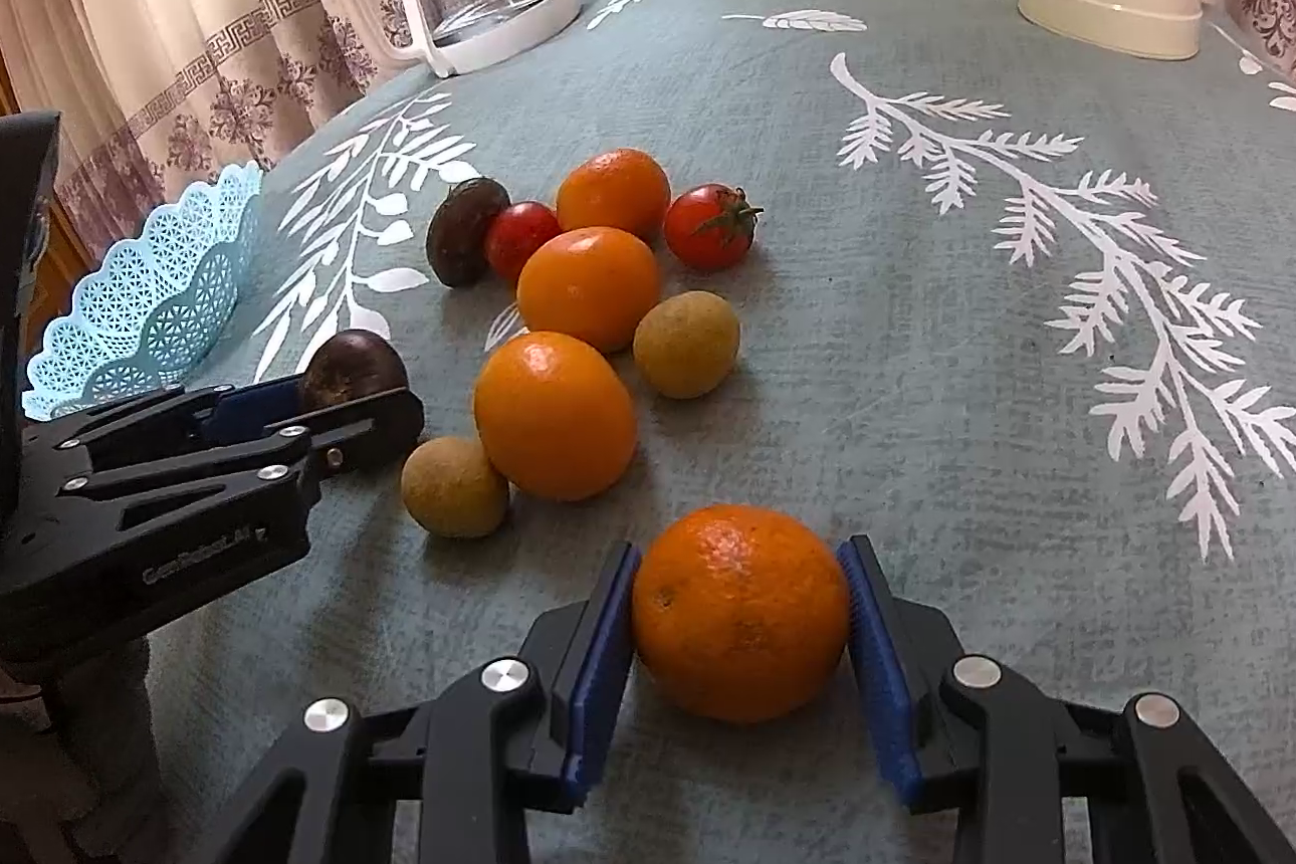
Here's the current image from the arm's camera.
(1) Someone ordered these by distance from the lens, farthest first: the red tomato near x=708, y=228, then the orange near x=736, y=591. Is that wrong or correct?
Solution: correct
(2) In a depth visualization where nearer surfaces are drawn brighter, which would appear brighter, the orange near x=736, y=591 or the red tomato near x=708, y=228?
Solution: the orange
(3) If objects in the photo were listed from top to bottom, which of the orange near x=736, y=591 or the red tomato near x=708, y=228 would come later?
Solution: the orange
